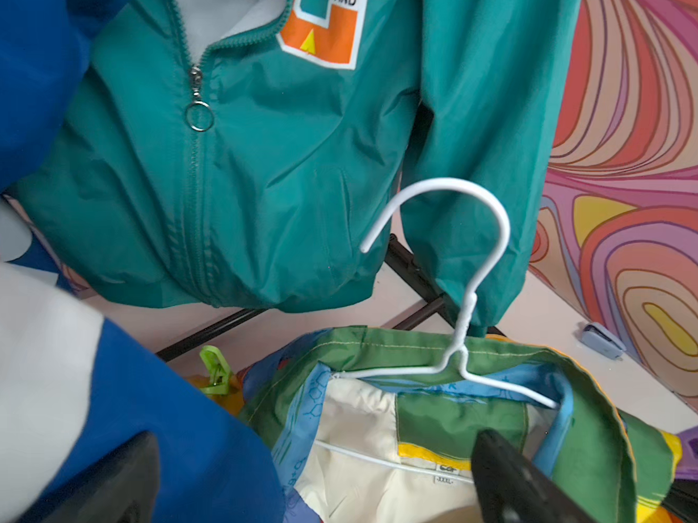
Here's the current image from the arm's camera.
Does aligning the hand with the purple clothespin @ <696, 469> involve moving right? yes
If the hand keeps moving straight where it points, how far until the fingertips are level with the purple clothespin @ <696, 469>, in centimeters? Approximately 5.8cm.
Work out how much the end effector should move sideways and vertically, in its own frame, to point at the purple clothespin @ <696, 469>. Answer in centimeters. Right by 20.6cm, down by 9.6cm.
